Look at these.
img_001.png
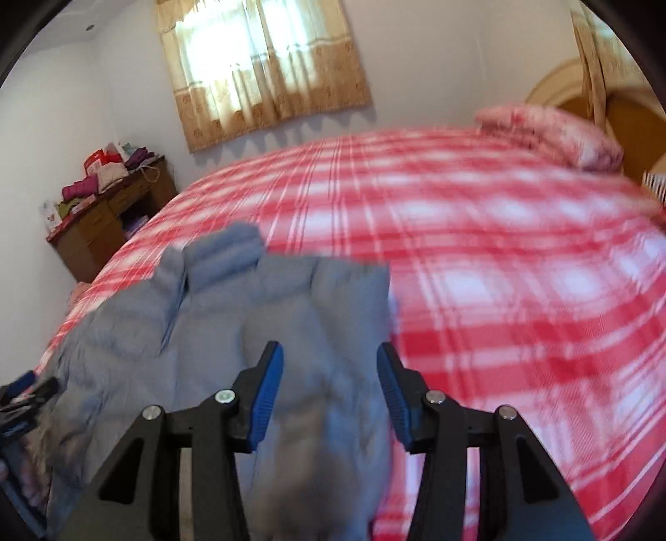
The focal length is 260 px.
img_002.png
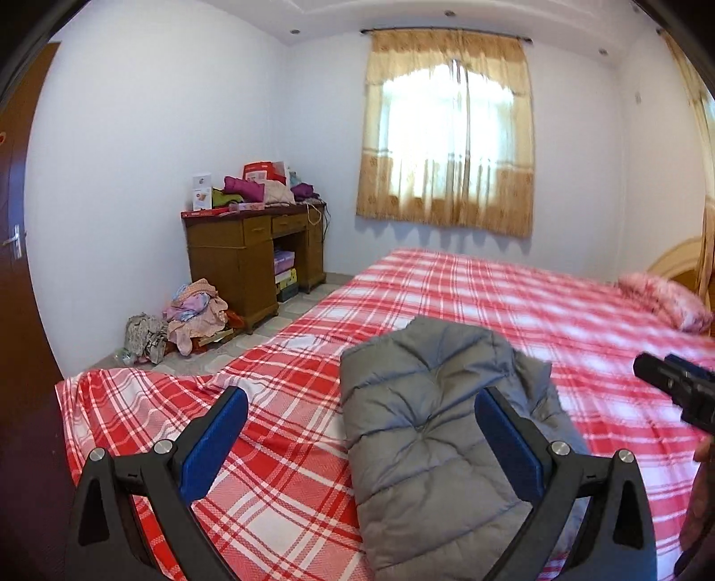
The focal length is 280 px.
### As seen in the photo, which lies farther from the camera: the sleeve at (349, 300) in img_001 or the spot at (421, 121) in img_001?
spot at (421, 121) in img_001

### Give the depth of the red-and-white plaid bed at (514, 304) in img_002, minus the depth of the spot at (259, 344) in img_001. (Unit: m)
0.55

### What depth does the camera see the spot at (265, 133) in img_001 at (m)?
1.77

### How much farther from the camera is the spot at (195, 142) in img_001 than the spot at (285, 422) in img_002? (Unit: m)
1.38

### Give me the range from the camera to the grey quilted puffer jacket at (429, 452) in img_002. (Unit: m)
0.22

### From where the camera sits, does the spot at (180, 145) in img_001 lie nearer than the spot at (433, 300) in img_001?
No

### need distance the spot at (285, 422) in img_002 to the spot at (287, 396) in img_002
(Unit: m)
0.05

